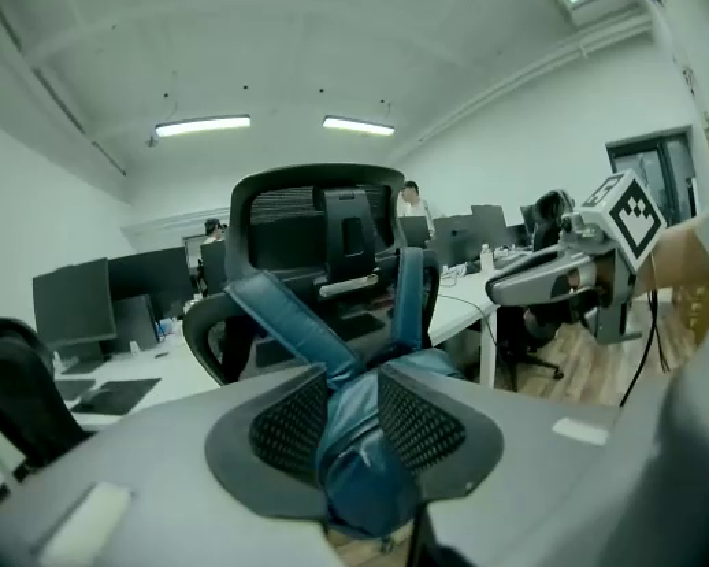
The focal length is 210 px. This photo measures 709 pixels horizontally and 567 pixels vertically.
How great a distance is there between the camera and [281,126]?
101.34 inches

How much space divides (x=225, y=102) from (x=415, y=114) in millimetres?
2983

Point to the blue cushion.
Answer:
(359, 470)

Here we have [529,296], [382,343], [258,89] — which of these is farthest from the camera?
[258,89]

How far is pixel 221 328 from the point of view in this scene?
27.5 cm

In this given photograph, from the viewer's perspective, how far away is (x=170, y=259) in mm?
831

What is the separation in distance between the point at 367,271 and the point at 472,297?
0.697 metres

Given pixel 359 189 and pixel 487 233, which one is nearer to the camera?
pixel 359 189

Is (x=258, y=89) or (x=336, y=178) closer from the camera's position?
(x=336, y=178)

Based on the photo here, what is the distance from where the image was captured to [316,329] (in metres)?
0.277

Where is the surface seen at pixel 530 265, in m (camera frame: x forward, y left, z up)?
(0.208, -0.215, 0.019)

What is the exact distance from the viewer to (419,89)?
2252mm

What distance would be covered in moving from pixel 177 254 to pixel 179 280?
13.3 centimetres

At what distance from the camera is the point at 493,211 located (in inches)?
53.77

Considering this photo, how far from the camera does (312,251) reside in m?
0.307

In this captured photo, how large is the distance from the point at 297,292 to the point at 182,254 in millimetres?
992

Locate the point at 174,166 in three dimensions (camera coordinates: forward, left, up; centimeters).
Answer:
(241.8, 295.9, 187.1)

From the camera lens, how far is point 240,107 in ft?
6.483
